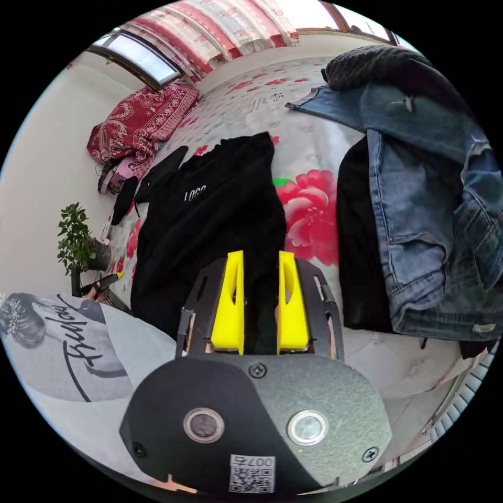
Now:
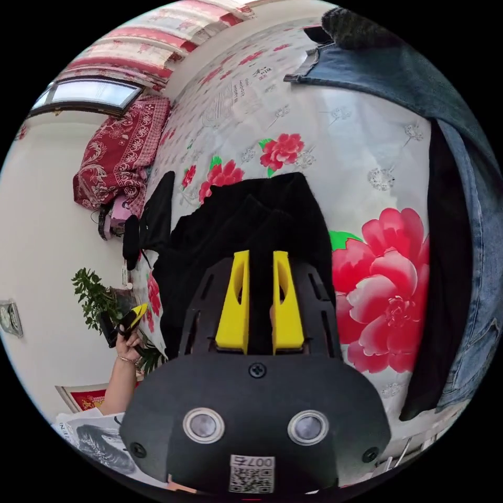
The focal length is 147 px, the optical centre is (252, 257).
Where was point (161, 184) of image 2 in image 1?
[173, 154]
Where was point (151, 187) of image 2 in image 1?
[160, 157]
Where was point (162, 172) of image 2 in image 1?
[176, 146]
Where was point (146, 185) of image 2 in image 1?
[155, 156]
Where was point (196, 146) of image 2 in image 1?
[212, 134]
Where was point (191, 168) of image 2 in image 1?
[203, 147]
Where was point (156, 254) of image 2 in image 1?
[150, 204]
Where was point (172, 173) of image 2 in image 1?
[186, 147]
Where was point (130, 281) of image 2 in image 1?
[108, 237]
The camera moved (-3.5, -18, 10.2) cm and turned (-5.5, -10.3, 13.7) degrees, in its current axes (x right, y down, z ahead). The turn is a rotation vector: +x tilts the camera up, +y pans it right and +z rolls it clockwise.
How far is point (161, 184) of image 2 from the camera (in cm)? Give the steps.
In image 1: (173, 154)
Lens distortion: too large to triangulate
Estimated depth ≈ 47.3 cm
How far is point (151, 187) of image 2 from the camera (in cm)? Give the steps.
In image 1: (160, 157)
Lens distortion: too large to triangulate
Estimated depth ≈ 68.9 cm
